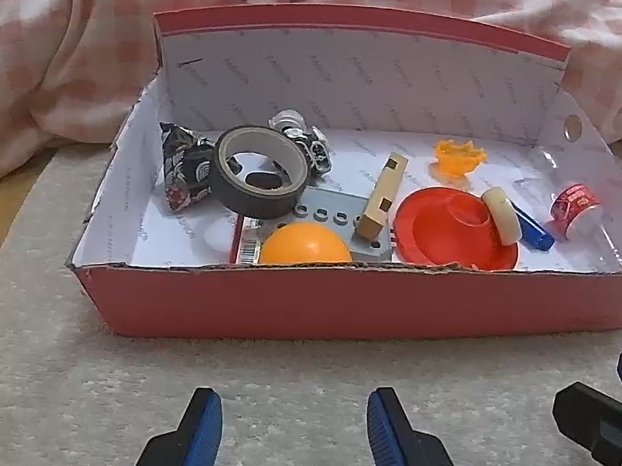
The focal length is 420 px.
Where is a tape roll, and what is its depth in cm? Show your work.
Location: (266, 202)
Opposite edges: (213, 150), (300, 194)
Size in the image = sqrt((300 - 213)^2 + (194 - 150)^2) = 97 px
True size ≈ 4.5 cm
Distance = focal length * true size / size in the image = 420 * 4.5 / 97 = 19.5 cm
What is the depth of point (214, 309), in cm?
16.0
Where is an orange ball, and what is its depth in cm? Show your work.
Location: (296, 243)
Opposite edges: (262, 244), (344, 241)
Size in the image = sqrt((344 - 262)^2 + (244 - 241)^2) = 82 px
True size ≈ 3.3 cm
Distance = focal length * true size / size in the image = 420 * 3.3 / 82 = 16.9 cm
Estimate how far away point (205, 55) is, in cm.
22.6
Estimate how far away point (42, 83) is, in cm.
23.0
